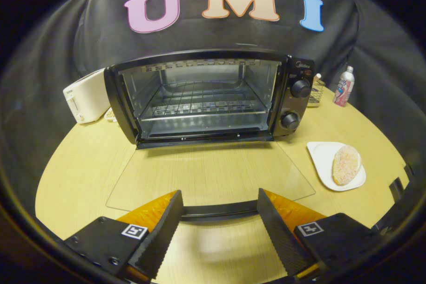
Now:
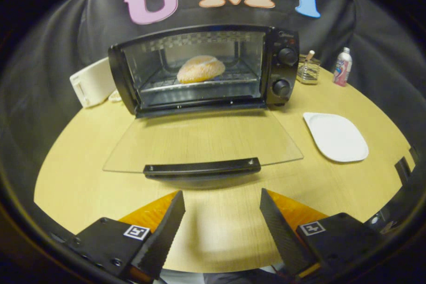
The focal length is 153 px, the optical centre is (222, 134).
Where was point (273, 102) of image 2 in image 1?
[280, 134]
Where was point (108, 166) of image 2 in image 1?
[111, 198]
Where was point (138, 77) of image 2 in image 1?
[138, 102]
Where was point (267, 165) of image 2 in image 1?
hidden
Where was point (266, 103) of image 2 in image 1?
[273, 136]
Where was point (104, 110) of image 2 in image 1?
[100, 129]
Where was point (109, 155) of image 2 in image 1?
[110, 185]
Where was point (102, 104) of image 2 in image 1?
[97, 121]
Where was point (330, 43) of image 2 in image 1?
[331, 59]
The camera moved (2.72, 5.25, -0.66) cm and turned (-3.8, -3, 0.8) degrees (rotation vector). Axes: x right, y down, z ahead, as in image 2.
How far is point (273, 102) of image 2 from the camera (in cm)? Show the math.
Match in image 1: (280, 134)
Lens distortion: too large to triangulate
Depth ≈ 29.2 cm
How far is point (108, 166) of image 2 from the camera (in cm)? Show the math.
Match in image 1: (111, 198)
Lens distortion: too large to triangulate
Depth ≈ 22.7 cm
